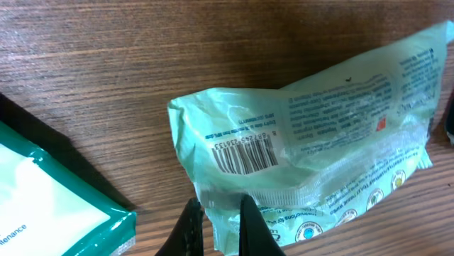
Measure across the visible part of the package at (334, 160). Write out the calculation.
Real size ≈ 6.6 cm
Endpoints: (311, 76), (351, 218)
Apparent size = √((351 - 311)² + (218 - 76)²) = 148 px
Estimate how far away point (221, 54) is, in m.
0.097
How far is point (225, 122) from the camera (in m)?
0.085
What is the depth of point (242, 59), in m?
0.100
